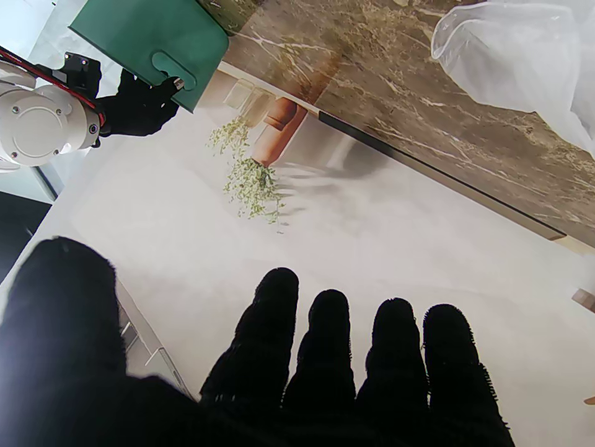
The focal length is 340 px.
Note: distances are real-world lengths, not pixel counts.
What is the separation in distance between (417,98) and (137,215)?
0.809m

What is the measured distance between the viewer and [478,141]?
0.351 metres

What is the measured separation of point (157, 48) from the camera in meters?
0.510

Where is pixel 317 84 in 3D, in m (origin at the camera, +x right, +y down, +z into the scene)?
(0.030, -0.209, 0.513)

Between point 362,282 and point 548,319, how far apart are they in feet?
0.912

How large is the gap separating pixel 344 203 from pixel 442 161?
224 mm

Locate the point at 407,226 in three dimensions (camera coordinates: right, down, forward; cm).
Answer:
(19.7, 0.5, 60.3)

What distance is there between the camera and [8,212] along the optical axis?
106.36 inches

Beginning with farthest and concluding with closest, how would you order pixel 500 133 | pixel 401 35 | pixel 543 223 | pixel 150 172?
pixel 150 172, pixel 543 223, pixel 500 133, pixel 401 35

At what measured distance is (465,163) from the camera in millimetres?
426

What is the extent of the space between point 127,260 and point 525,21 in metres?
0.940

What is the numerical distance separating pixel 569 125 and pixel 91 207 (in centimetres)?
115.2

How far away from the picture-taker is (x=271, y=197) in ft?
2.437

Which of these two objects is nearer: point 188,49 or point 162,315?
point 188,49

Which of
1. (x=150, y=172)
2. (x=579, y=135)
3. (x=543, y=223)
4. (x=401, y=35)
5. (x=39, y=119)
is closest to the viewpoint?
(x=579, y=135)

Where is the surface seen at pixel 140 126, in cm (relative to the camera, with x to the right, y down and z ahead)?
(-23.3, -14.4, 50.4)

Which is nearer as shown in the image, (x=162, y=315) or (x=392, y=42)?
(x=392, y=42)

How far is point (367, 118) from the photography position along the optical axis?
1.686 feet

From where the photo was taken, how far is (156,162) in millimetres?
955

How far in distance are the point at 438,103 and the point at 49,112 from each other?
411 millimetres

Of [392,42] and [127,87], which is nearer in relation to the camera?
[392,42]

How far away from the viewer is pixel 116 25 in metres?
0.478

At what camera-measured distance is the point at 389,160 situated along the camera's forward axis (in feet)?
2.116
